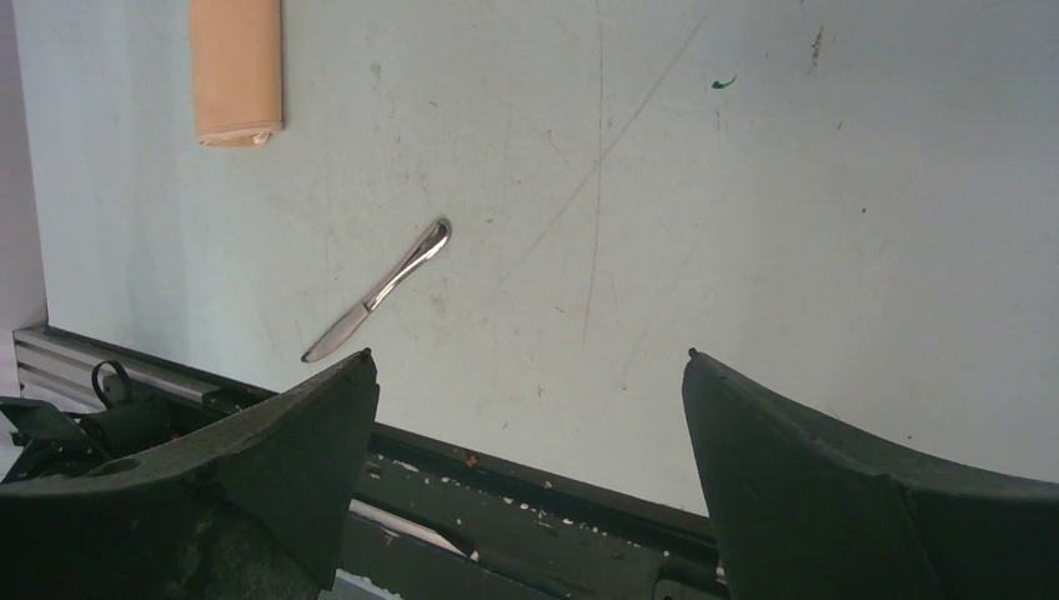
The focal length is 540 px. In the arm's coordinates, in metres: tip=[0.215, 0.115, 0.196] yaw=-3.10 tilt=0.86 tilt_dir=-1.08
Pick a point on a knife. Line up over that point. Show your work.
Knife: pixel (431, 240)
Spot straight below the gripper: (673, 289)
Gap right in the picture ≈ -0.171 m
Gap up in the picture ≈ 0.025 m
Picture right, in the arm's axes = (cos(yaw), sin(yaw)) = (cos(-3.10), sin(-3.10)) = (-0.999, -0.042)
Picture up, in the arm's axes = (-sin(yaw), cos(yaw)) = (0.042, -0.999)
Move = gap right × picture right + gap up × picture up = -0.171 × (-0.999, -0.042) + 0.025 × (0.042, -0.999) = (0.172, -0.018) m
Goal = tip + move = (0.215, 0.115) + (0.172, -0.018) = (0.387, 0.097) m
Distance to move = √(0.172² + (-0.018)²) = 0.173 m
Lined up already (within 0.02 m)? 0.173 ≥ 0.02, so no
